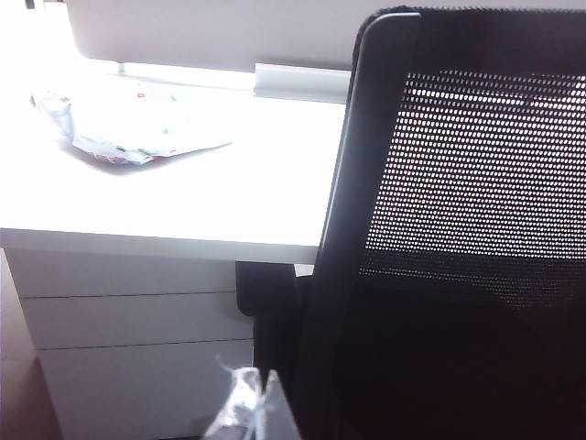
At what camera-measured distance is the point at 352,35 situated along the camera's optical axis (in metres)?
1.01

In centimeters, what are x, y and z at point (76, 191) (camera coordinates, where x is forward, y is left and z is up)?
(50.2, 26.9, 3.6)

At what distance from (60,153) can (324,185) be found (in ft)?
1.23

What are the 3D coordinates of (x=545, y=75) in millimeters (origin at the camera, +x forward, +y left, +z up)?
(261, -153, 91)

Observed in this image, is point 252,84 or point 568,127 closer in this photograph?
point 568,127

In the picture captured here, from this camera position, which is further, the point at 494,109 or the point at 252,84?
the point at 252,84

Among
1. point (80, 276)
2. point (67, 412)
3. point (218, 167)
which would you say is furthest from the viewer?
point (67, 412)

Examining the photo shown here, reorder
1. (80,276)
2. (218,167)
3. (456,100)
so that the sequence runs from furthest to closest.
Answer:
(80,276), (218,167), (456,100)

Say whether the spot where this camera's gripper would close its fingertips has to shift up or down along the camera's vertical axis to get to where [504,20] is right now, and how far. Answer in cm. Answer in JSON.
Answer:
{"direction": "up", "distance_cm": 15.1}

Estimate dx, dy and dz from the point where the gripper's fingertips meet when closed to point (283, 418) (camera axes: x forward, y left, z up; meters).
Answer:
(-0.014, -0.006, 0.000)

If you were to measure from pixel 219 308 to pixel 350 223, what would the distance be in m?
0.57

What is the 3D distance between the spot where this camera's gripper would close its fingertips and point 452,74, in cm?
23.4

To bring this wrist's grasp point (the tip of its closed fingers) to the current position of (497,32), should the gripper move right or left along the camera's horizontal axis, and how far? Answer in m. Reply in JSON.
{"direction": "right", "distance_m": 0.123}

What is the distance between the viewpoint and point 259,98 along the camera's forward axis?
962 mm

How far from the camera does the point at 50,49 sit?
3.898 ft

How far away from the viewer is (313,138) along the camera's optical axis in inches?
29.50

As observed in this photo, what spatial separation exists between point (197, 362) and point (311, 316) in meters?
0.60

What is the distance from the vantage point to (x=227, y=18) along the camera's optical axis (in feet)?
3.26

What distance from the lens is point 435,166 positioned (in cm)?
31.7

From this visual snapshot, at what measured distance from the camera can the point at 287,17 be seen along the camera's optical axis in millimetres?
989

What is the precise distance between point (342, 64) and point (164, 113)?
0.55 meters

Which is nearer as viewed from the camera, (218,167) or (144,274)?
(218,167)

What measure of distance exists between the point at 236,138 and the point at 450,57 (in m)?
0.50

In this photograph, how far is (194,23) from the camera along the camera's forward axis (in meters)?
1.00

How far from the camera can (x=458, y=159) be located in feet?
1.03

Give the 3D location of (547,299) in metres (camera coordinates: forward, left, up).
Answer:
(0.417, -0.246, -0.078)

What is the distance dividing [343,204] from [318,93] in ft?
2.43
